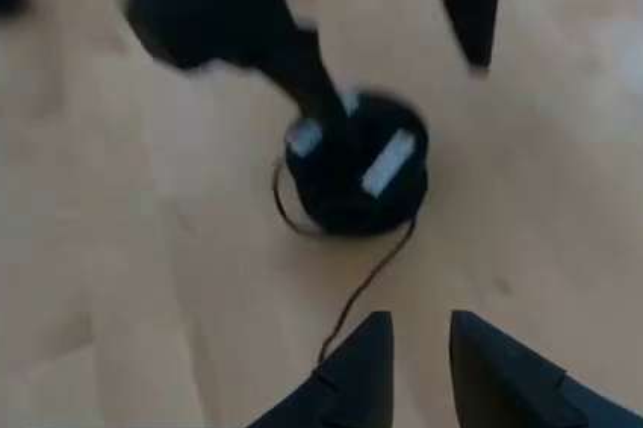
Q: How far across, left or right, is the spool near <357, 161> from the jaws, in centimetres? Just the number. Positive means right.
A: -1.9
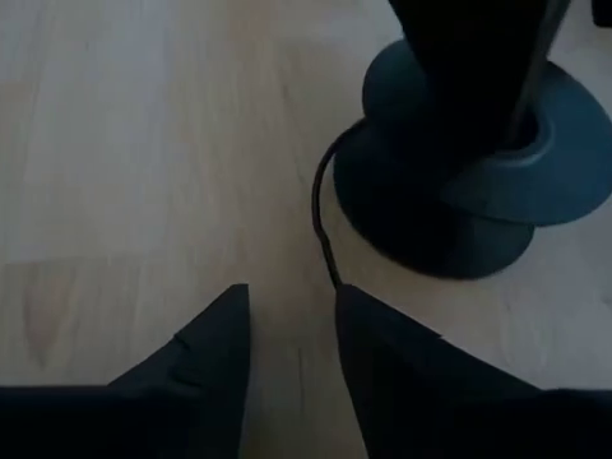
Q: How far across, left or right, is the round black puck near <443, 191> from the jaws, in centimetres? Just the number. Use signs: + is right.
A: +3.4
